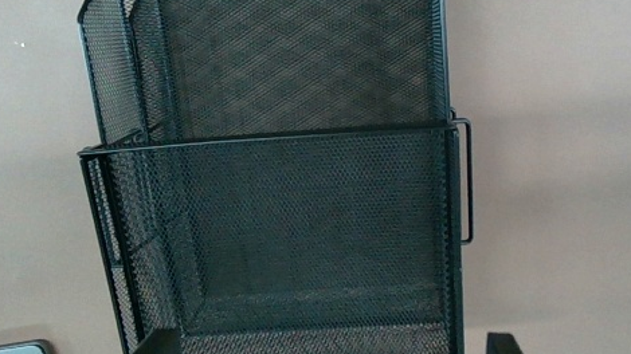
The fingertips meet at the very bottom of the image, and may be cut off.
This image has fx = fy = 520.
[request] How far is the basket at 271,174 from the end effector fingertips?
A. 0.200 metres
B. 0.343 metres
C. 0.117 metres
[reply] B.
